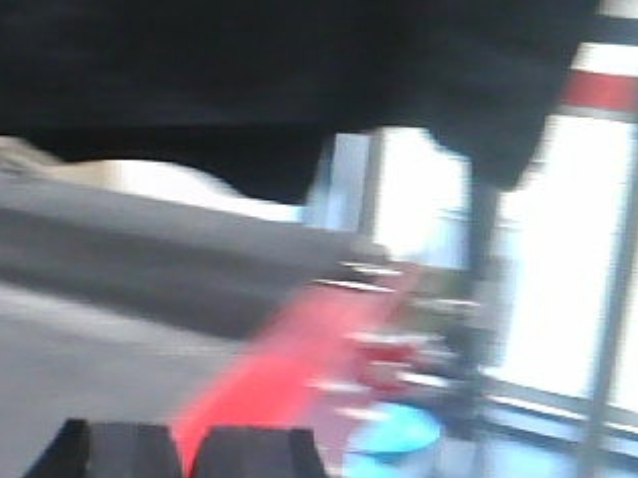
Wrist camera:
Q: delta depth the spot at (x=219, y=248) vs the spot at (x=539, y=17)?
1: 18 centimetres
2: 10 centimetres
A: 2
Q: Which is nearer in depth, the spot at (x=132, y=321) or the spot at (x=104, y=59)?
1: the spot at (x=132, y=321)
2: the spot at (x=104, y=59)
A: 1
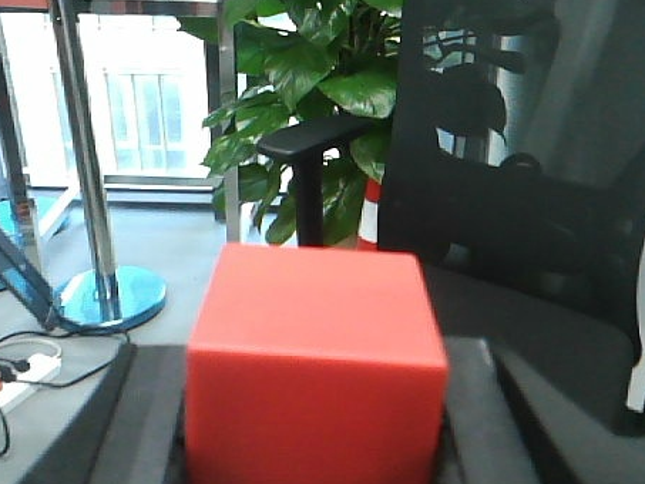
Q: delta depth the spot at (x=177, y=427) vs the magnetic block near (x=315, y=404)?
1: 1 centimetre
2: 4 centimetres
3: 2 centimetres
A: 3
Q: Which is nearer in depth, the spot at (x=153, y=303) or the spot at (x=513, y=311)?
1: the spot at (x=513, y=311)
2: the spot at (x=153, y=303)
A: 1
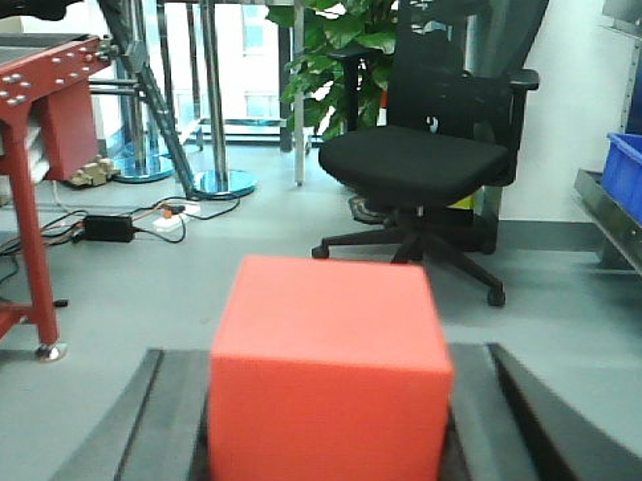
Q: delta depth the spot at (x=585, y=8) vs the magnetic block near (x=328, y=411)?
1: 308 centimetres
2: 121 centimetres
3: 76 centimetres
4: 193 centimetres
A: 4
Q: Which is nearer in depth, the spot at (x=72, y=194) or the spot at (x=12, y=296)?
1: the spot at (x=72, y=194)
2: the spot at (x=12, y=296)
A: 2
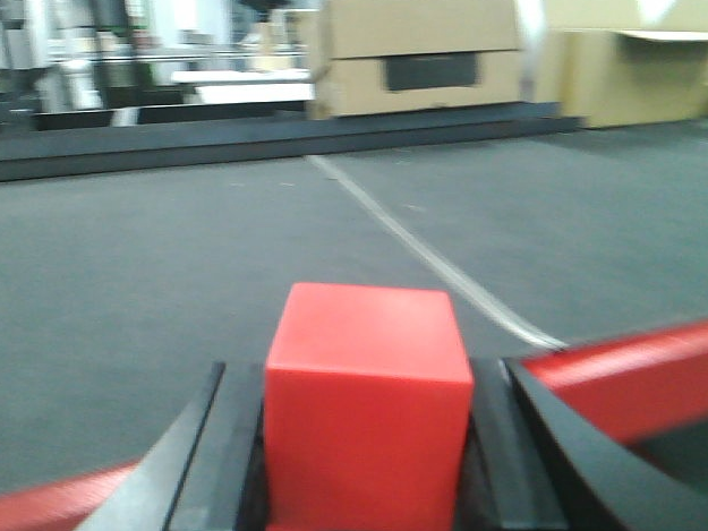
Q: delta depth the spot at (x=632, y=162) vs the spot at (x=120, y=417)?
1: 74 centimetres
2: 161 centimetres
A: 1
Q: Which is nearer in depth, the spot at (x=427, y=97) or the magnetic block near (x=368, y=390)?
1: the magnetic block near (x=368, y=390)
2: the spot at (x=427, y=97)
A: 1
